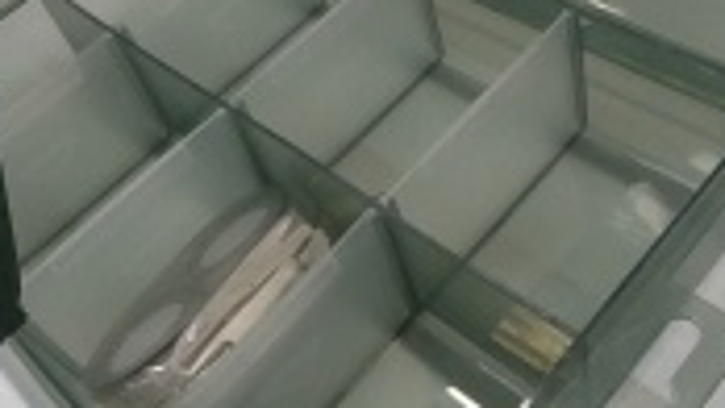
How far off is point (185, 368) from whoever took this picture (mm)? 177 millimetres
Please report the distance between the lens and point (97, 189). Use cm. 25.2 centimetres
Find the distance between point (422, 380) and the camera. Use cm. 19.9 centimetres
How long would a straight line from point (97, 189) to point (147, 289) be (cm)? 5.6 centimetres
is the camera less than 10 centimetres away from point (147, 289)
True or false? False
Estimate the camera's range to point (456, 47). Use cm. 25.1 centimetres
